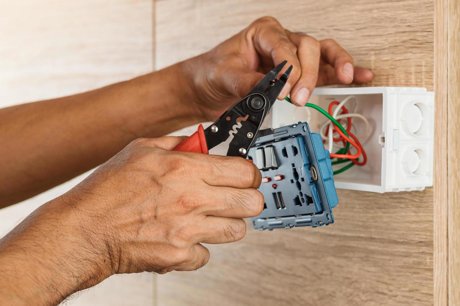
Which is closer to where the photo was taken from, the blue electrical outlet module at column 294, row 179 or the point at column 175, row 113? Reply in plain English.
the blue electrical outlet module at column 294, row 179
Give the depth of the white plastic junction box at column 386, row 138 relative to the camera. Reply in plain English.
41.4 centimeters.
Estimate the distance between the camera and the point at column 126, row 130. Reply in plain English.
53.6 centimeters.
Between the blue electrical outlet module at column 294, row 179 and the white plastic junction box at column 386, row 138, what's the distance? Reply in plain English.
Around 6.7 centimeters.
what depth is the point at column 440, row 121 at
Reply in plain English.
Its depth is about 43.1 centimeters.
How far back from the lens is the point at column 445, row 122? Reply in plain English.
Estimated at 43.3 centimeters.
